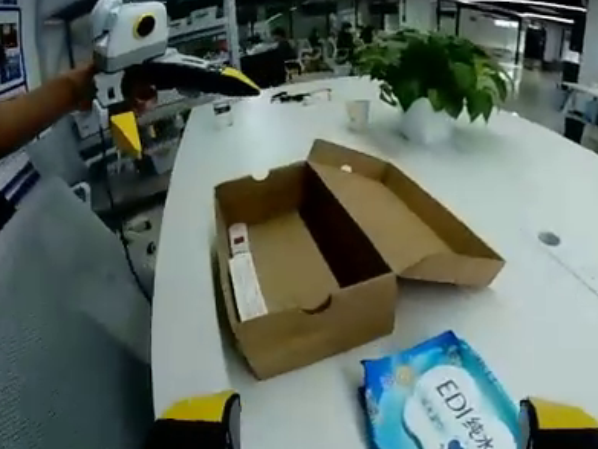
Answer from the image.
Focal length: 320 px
Operator: quick check: the shoe box at <309, 257> or the potted plant at <439, 78> closer to cam?
Robot: The shoe box.
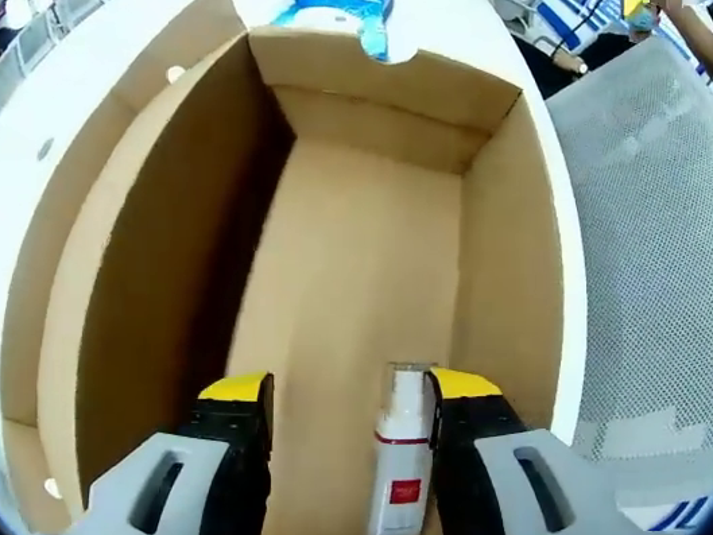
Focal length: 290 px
Operator: quick check: the spot at <128, 328> or the spot at <216, 95> closer to cam?
Robot: The spot at <128, 328>.
